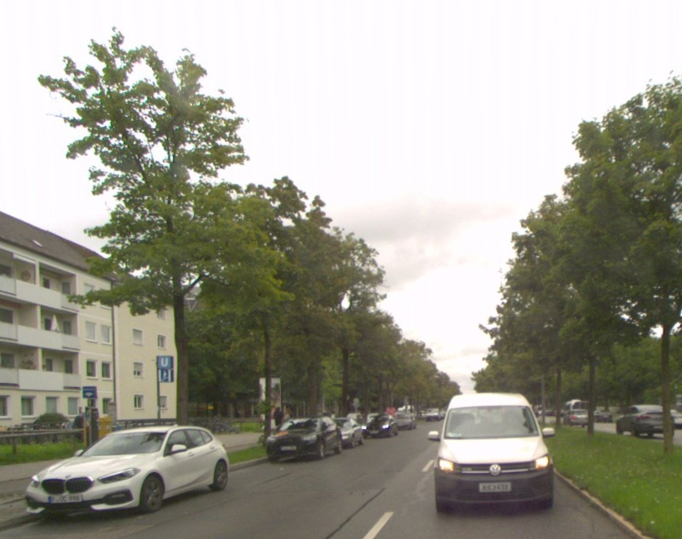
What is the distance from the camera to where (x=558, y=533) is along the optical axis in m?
6.44

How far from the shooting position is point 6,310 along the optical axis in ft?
149

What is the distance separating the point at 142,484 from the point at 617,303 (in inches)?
369

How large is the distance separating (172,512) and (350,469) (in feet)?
21.8

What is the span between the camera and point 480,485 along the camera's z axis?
710 cm

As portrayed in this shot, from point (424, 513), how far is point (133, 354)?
165ft

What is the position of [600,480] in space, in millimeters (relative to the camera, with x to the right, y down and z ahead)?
(4701, 3684, 9160)

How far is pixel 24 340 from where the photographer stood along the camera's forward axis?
42956 mm

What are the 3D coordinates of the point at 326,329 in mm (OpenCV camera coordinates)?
(-518, 3128, 30798)

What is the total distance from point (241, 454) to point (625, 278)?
1588 cm

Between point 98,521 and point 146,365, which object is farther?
point 146,365

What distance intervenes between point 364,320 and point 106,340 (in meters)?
27.1

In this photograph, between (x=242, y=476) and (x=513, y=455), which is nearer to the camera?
(x=513, y=455)

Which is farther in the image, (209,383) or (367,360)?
(209,383)

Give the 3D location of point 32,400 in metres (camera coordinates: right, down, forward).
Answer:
(-20.08, 9.30, 43.26)

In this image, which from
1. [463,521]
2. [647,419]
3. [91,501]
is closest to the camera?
[463,521]

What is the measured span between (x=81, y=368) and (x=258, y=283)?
34971 millimetres

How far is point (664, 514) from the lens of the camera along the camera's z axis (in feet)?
19.0

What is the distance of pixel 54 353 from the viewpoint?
47.6 meters

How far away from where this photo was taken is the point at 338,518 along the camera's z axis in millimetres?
8518

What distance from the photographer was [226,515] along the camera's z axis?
967 cm

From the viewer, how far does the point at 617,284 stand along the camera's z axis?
1190 cm

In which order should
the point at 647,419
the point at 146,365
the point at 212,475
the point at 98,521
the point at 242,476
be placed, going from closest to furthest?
the point at 98,521, the point at 212,475, the point at 242,476, the point at 647,419, the point at 146,365
